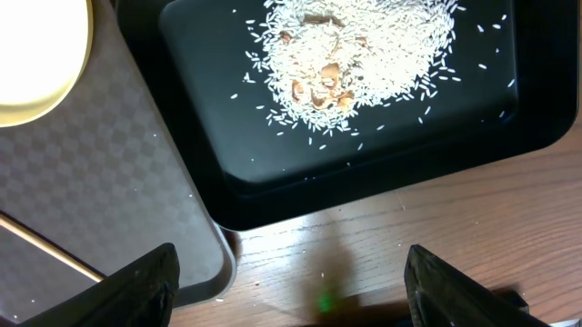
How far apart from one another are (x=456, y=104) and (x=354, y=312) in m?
0.238

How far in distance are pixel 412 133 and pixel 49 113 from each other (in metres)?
0.304

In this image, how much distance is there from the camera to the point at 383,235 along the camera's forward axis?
0.943ft

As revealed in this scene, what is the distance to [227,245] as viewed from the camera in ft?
0.903

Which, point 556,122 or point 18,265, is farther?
point 18,265

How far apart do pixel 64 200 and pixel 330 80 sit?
10.50 inches

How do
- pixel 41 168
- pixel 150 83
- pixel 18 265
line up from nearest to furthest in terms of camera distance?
pixel 150 83
pixel 41 168
pixel 18 265

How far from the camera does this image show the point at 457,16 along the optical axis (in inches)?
8.43

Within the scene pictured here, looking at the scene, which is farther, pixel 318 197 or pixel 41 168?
pixel 41 168

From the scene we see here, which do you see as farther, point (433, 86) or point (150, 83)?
point (433, 86)

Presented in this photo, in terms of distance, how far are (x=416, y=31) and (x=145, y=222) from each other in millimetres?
287

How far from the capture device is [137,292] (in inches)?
3.16

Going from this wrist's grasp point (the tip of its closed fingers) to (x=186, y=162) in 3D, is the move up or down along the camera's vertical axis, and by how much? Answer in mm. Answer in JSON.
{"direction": "up", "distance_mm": 35}

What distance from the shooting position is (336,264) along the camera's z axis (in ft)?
0.986

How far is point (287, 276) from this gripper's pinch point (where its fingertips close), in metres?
0.228

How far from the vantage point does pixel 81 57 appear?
22.3 cm

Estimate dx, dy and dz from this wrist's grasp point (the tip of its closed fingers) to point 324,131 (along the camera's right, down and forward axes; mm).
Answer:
(30, -61, 152)

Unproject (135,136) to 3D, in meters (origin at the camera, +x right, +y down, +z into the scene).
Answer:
(-0.131, -0.022, 0.251)

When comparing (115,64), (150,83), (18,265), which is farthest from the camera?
(18,265)

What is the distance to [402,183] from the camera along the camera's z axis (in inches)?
8.75

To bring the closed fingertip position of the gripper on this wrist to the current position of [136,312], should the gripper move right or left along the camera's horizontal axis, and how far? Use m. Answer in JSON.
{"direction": "left", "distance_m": 0.043}

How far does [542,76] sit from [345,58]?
0.475 feet

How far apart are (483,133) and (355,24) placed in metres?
0.140

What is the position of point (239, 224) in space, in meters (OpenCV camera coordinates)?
(-0.040, 0.051, 0.241)

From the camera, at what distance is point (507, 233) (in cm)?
28.5

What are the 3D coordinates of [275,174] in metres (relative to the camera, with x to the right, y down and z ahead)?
(-0.011, 0.011, 0.263)

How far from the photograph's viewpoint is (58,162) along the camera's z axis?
0.261 m
